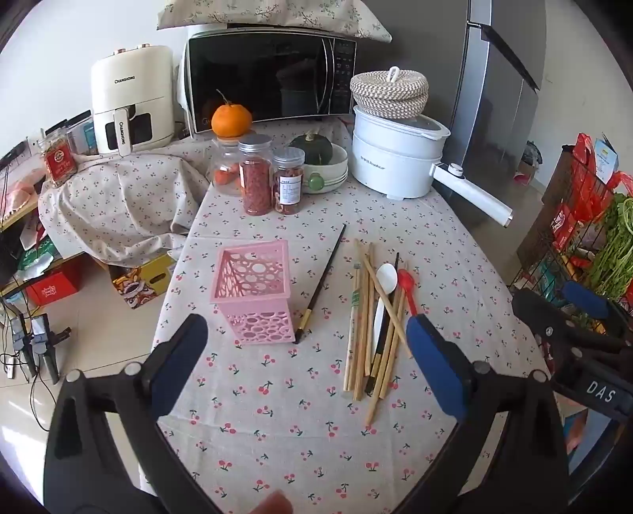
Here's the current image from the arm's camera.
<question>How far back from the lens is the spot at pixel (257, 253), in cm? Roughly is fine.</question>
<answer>27</answer>
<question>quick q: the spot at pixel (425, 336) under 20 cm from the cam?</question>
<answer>Yes</answer>
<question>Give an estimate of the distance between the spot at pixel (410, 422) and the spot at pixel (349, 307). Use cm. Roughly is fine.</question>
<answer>18</answer>
